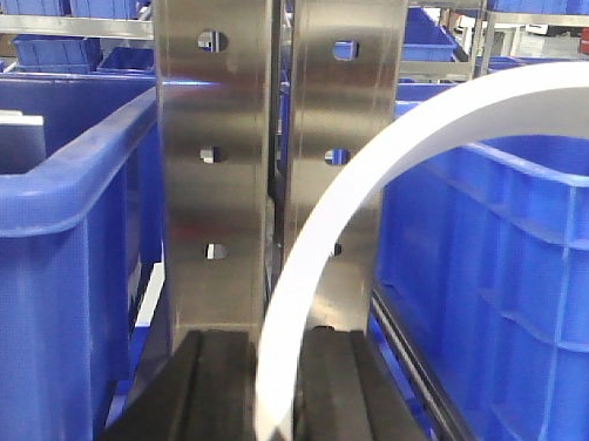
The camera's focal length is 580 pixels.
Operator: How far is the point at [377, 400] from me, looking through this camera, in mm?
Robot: 89 mm
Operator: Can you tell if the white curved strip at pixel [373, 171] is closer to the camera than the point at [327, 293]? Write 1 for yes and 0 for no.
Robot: 1
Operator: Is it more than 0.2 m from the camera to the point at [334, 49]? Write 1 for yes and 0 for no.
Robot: 1
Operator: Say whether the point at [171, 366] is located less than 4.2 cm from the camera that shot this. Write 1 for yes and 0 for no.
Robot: 0
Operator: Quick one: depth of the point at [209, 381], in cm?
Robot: 9.4 cm
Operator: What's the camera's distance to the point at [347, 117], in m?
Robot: 0.257 m
